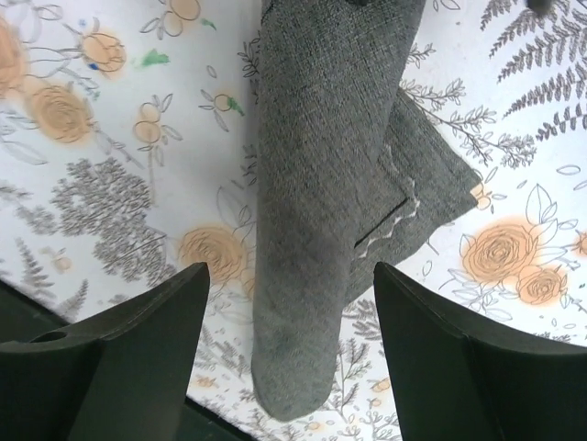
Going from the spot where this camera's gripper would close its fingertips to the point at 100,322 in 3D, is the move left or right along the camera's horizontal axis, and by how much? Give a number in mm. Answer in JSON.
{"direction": "left", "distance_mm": 44}

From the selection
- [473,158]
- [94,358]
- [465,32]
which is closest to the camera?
[94,358]

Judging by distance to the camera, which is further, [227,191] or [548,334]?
[548,334]

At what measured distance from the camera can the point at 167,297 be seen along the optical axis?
10.3 centimetres

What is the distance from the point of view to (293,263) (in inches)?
6.92

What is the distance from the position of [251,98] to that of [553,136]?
15.5 centimetres

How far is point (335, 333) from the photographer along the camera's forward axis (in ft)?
0.663

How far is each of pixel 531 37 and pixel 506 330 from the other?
0.149 meters

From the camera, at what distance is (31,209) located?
20.0cm

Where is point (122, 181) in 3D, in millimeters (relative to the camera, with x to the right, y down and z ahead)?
(-92, -23, 193)

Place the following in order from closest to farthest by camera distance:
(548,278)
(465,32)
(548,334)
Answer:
(465,32) → (548,278) → (548,334)

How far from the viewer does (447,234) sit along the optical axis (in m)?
0.209

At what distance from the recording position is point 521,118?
17.8 cm

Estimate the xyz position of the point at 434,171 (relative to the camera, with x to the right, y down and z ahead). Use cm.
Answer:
(7.4, -2.8, 19.0)

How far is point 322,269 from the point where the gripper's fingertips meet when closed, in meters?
0.032

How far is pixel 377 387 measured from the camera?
26.8cm

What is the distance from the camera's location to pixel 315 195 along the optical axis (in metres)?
0.161

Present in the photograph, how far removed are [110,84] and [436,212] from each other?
181 millimetres

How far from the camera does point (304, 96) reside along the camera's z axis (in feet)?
0.481

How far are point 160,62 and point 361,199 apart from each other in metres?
0.113

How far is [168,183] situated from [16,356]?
0.509 ft

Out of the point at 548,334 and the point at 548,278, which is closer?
the point at 548,278

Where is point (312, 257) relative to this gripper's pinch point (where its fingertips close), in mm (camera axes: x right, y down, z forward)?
(10, -3, 25)

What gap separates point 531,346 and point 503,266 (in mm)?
176

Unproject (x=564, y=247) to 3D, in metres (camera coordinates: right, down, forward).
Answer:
(0.162, 0.014, 0.213)

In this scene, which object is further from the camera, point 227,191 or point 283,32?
point 227,191

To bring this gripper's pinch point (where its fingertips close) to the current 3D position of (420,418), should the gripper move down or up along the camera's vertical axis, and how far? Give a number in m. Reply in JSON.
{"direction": "down", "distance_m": 0.032}
